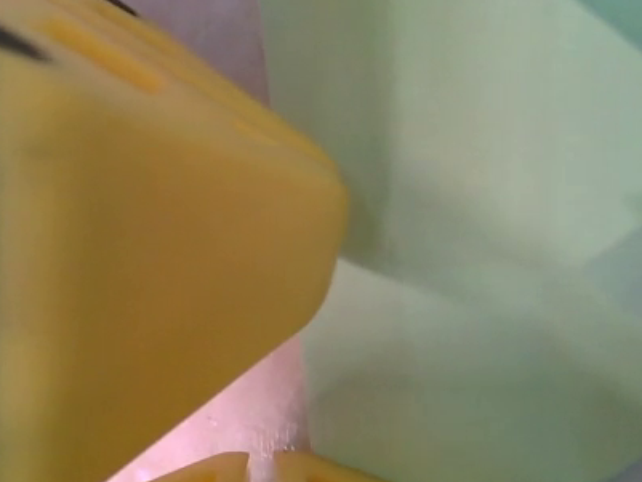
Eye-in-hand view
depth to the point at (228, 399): 10 centimeters
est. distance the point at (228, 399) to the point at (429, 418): 4 centimeters
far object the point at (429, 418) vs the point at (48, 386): the point at (429, 418)
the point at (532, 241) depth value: 8 centimeters
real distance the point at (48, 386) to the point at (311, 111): 6 centimeters
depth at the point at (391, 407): 9 centimeters
